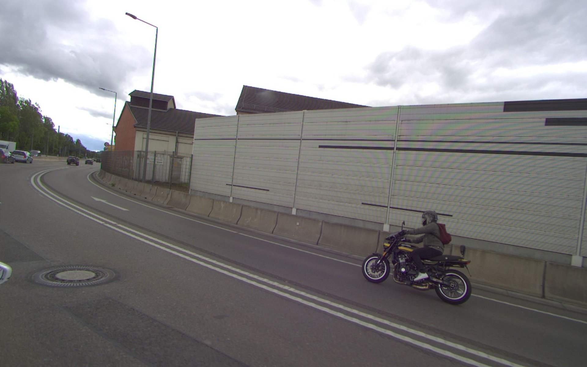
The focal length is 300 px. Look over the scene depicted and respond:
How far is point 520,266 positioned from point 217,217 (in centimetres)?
1099

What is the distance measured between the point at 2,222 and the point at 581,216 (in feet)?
46.9

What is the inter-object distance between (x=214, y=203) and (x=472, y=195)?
10.3 m

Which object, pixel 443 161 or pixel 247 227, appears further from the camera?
pixel 247 227

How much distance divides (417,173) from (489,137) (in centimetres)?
226

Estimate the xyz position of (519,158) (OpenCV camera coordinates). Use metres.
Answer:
(6.45, -0.92, 8.66)

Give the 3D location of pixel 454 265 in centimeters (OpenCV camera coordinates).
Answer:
(301, 135, 570)

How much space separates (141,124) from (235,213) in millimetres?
22189

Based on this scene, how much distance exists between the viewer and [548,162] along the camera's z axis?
8.33 metres

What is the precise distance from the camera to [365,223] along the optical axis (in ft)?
36.3

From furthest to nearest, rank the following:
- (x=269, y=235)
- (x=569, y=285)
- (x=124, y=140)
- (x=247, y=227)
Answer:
(x=124, y=140), (x=247, y=227), (x=269, y=235), (x=569, y=285)

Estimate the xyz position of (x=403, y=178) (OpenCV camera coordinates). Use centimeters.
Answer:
(373, -43, 1032)

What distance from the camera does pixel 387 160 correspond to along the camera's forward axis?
10.6 meters

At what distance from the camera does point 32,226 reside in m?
7.04

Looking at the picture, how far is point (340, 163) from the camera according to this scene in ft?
38.3

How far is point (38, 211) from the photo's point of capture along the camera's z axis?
901cm

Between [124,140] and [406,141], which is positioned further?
[124,140]

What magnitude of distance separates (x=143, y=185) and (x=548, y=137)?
20373mm

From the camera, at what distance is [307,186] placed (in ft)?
41.0

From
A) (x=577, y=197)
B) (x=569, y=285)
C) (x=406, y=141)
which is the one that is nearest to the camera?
(x=569, y=285)

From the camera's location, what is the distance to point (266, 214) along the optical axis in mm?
12031

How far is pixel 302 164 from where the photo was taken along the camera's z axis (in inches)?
501

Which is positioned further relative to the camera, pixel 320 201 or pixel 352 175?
pixel 320 201
